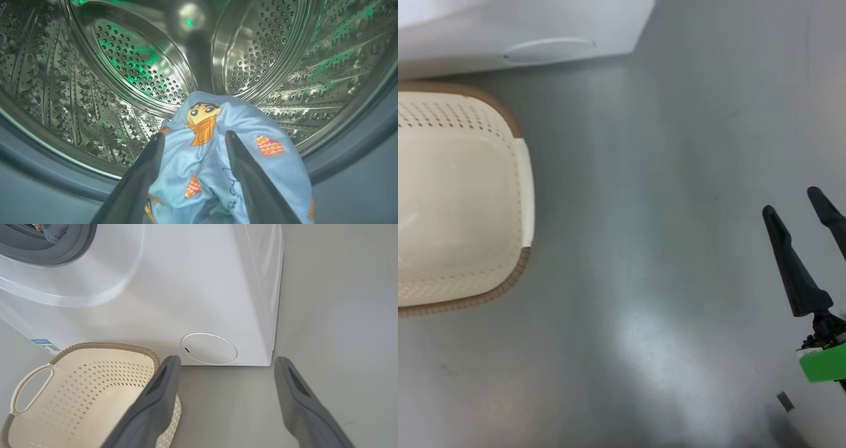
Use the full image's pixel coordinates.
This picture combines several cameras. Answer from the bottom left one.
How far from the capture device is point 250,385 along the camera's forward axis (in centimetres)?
46.9

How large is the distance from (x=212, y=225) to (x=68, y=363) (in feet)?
1.54

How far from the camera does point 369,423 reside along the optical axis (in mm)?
348

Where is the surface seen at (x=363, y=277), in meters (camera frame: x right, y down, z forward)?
(0.387, -0.136, 0.515)

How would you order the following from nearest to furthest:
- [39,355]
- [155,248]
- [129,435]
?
[129,435] → [155,248] → [39,355]

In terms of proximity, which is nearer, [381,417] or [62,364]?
[381,417]

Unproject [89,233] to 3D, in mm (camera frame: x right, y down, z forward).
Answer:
(-151, -141, 328)

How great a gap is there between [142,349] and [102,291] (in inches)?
4.86

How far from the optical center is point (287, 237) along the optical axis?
2.364 feet

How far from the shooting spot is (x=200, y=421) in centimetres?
46.8

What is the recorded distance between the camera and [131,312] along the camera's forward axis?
1.386ft

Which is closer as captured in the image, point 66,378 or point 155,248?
point 155,248

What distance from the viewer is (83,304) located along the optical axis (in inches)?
17.59

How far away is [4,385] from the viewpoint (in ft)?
2.75

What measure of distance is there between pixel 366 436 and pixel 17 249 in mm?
633

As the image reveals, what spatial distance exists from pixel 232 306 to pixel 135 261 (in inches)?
5.83

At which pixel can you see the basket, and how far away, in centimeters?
[104, 346], 50.9 centimeters

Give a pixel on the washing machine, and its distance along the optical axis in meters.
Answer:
(182, 246), 0.281 meters

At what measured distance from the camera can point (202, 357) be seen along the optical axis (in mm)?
497
